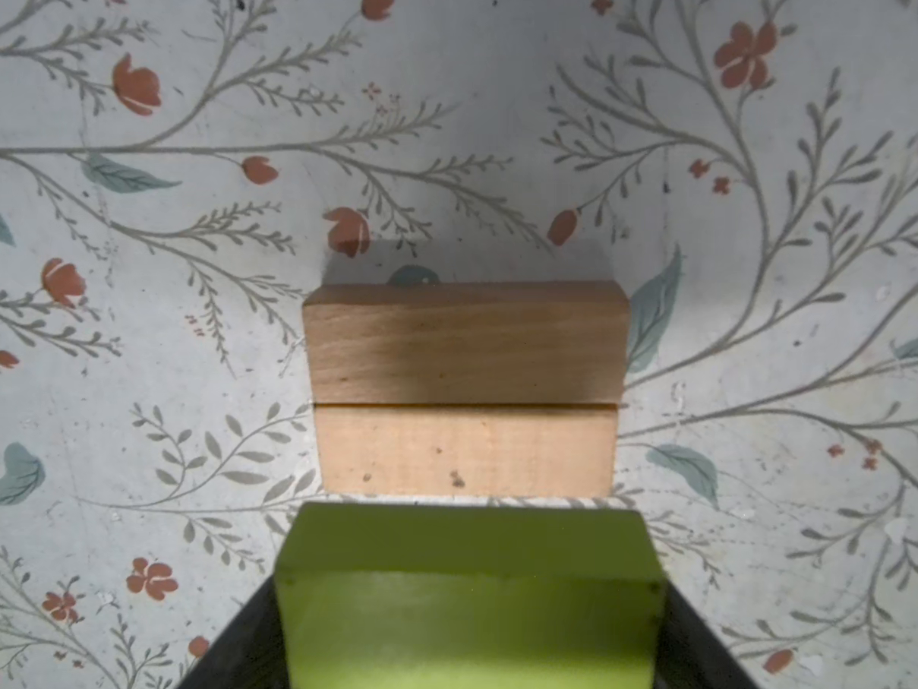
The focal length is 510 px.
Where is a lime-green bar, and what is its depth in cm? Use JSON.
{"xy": [445, 611], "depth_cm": 8.0}
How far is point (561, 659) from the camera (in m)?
0.08
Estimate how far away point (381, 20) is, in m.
0.11
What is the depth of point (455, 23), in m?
0.11
